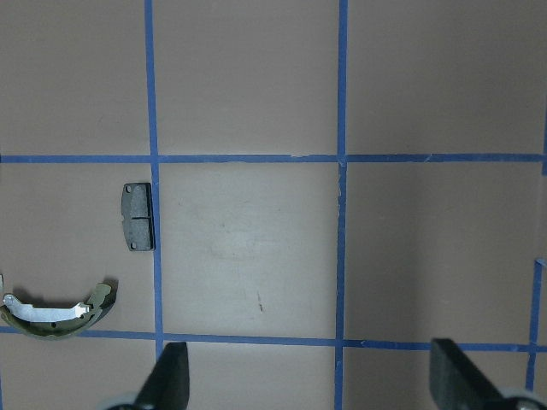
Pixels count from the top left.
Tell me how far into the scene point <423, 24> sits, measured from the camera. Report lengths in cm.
Approx. 46.7cm
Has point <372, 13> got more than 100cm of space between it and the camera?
No
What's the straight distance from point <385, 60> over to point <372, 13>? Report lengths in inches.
Approx. 2.2in
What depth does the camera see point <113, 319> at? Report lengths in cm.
Approx. 53.7cm
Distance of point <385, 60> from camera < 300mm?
No
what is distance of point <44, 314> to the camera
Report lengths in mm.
Approx. 523mm
